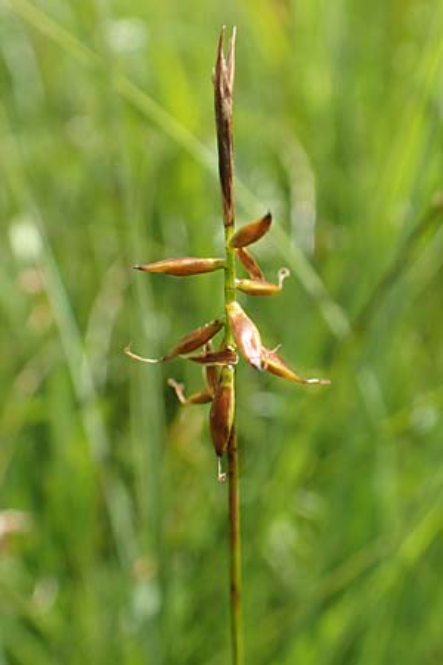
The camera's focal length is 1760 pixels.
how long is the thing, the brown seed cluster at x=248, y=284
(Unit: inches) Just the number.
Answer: 0.9
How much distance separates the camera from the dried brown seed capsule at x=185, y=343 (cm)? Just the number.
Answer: 9.4
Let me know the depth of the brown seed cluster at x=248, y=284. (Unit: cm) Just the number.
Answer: 9.6
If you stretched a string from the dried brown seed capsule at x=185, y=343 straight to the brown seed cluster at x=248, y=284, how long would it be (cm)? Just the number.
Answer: 0.5
